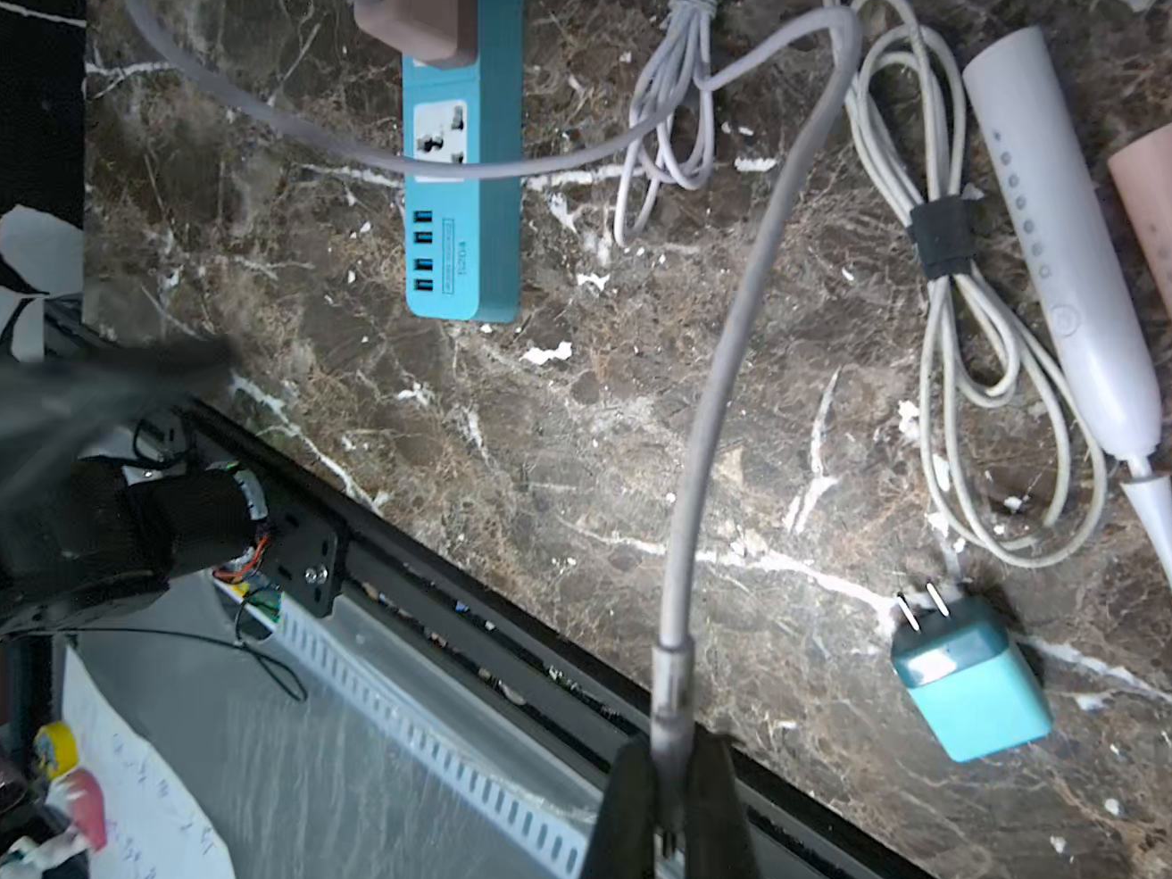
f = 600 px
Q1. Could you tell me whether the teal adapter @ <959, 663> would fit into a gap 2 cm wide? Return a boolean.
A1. False

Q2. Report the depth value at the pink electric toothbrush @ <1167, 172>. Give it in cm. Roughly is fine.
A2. 18

